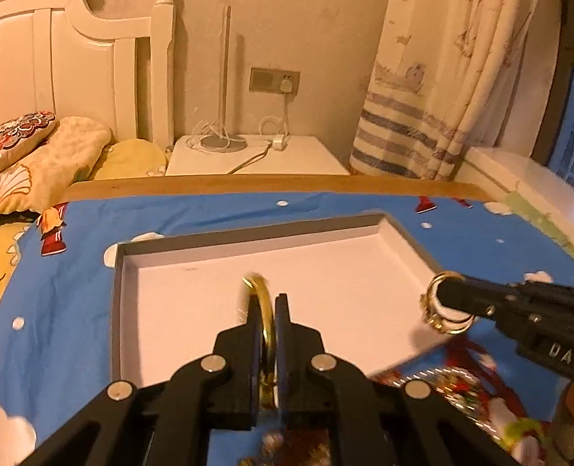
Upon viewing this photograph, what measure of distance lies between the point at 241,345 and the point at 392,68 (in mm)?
881

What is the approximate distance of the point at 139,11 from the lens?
2.306ft

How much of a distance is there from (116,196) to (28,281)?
174 millimetres

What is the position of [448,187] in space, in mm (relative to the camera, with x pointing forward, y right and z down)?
(543, 327, -90)

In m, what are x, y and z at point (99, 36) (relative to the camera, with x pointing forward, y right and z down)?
(0.675, -0.589, -0.634)

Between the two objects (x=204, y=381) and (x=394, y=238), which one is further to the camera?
(x=394, y=238)

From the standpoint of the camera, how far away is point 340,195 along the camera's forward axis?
421 millimetres

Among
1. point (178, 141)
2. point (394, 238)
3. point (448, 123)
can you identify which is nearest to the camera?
point (394, 238)

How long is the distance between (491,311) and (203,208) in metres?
0.311

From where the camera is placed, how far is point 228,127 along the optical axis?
1031mm

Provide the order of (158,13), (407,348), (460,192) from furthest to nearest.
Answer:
(158,13) > (460,192) > (407,348)

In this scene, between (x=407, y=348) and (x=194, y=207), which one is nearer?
(x=407, y=348)

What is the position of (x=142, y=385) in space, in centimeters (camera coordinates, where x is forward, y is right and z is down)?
(17.2, -9.8, 10.6)

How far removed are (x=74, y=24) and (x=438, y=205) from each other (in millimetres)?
1134

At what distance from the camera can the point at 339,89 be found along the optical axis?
103.6 cm

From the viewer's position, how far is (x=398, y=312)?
10.36 inches

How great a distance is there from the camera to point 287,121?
1.072m

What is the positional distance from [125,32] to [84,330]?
3.064 feet

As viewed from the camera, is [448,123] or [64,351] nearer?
[64,351]

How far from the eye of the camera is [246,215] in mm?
353

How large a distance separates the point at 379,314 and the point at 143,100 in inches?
38.86

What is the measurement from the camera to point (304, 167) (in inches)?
33.97

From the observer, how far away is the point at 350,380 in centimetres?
7.1
